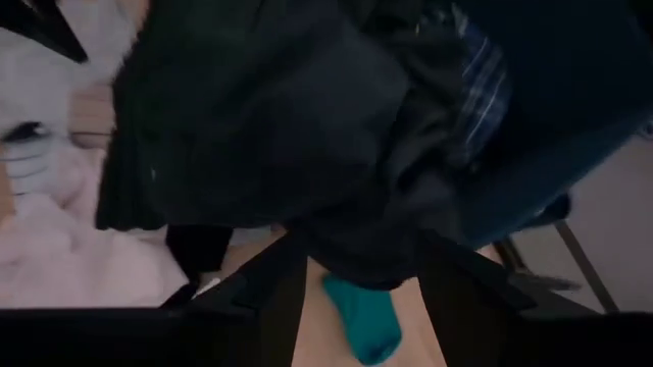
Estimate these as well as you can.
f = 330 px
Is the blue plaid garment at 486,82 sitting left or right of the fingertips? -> Right for the blue plaid garment at 486,82.
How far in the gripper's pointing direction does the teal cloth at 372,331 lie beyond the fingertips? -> It's 8.4 inches.
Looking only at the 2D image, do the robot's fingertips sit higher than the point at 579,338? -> Yes.
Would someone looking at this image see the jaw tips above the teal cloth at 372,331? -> Yes.
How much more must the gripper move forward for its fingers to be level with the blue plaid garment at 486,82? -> 10.3 inches ahead.
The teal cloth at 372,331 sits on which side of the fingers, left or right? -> Right, as far as I can tell.
